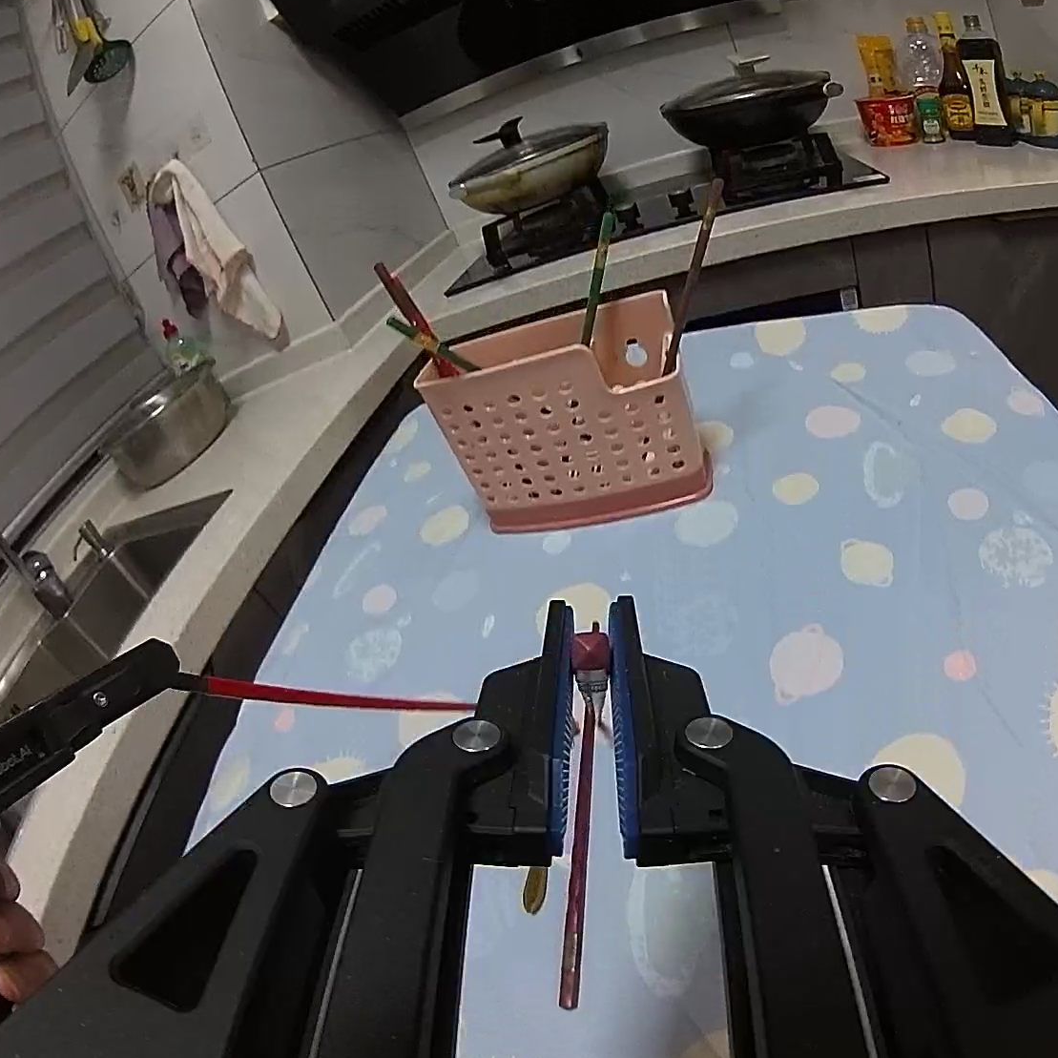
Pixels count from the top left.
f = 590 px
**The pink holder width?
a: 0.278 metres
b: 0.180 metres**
b: 0.180 metres

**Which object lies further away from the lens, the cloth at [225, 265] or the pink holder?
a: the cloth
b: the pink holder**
a: the cloth

